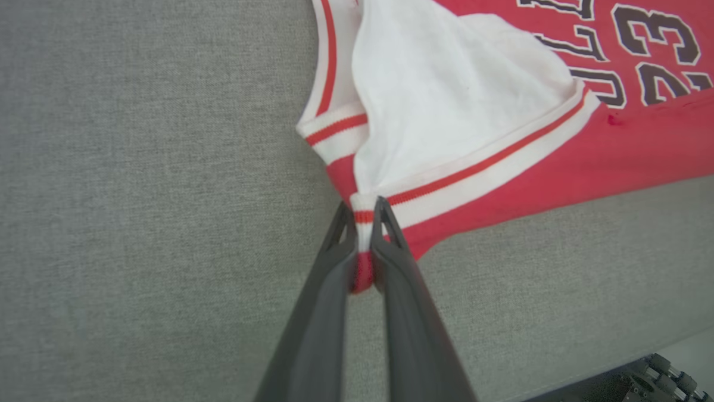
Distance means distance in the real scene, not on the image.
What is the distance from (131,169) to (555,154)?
0.216 metres

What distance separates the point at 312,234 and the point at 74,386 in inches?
4.98

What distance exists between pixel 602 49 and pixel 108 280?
31.2cm

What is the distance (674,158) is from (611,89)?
58 millimetres

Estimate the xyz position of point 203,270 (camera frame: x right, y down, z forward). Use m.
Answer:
(-0.072, 0.032, 0.135)

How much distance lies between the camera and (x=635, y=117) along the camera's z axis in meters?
0.175

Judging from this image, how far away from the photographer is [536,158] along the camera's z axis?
0.503 ft

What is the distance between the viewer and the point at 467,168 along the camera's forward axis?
142 millimetres

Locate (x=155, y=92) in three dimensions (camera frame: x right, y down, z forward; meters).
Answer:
(-0.098, -0.053, 0.136)

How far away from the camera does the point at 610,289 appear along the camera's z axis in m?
0.174

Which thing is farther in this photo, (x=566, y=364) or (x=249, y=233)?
(x=566, y=364)

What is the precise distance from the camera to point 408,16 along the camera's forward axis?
142 millimetres

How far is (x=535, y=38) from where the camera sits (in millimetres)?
170

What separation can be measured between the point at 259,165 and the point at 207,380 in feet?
0.339

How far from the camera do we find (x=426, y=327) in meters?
0.062

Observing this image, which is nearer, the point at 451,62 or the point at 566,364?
the point at 451,62

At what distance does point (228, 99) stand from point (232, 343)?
117mm

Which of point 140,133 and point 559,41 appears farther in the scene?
point 559,41

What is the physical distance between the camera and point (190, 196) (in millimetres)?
135

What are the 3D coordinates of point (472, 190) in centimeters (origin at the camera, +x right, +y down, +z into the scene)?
(5.6, -0.5, 14.1)

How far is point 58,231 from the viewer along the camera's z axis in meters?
0.125
